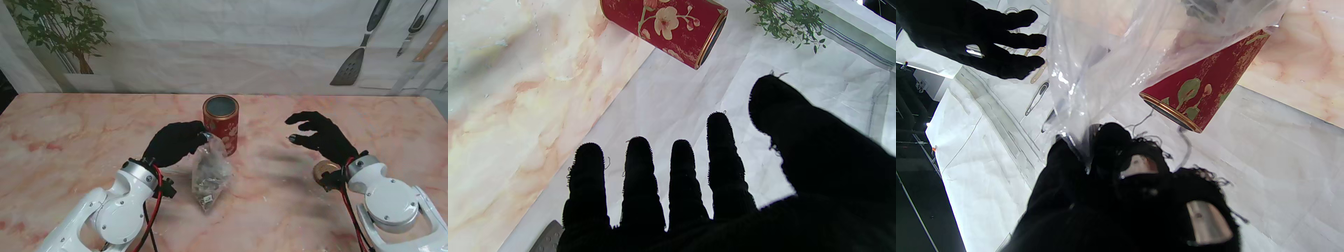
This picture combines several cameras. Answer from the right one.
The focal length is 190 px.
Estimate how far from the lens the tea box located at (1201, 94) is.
0.213 m

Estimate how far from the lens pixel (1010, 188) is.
0.641 m

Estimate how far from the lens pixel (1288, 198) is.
0.365 m

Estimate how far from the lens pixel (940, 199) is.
2.298 m

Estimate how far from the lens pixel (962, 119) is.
0.871 m

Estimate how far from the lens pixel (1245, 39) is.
0.210 m

